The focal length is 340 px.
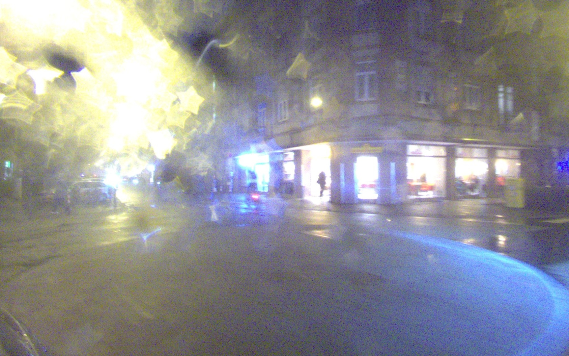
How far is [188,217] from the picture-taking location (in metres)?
13.4

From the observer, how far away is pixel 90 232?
1005 cm

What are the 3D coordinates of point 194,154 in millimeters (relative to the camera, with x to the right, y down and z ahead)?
(-12241, -3105, 45993)

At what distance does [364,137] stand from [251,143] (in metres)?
13.7

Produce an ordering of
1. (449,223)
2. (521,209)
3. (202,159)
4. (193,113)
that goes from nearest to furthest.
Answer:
(449,223)
(521,209)
(202,159)
(193,113)

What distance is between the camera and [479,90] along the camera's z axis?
20.1 m

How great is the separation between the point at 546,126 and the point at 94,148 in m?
80.9

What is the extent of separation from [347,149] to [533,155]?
14345 millimetres

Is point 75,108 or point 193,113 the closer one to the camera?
point 75,108

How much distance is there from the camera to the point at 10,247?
772 centimetres

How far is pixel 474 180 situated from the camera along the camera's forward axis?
1994cm

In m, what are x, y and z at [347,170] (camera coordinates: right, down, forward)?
(3.21, -0.37, 16.91)

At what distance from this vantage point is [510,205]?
14.2 m

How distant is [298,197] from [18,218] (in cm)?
1363

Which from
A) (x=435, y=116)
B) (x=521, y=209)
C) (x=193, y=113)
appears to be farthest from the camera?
(x=193, y=113)

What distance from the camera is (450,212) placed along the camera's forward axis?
42.9 ft

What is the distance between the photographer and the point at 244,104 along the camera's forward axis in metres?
29.2

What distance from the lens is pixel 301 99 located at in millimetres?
20479

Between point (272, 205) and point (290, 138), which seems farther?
point (290, 138)

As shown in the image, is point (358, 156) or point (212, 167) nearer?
point (358, 156)

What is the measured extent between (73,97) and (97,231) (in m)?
9.70

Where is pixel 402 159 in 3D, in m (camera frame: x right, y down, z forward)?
(5.81, -0.89, 16.44)

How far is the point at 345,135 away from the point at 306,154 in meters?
3.98
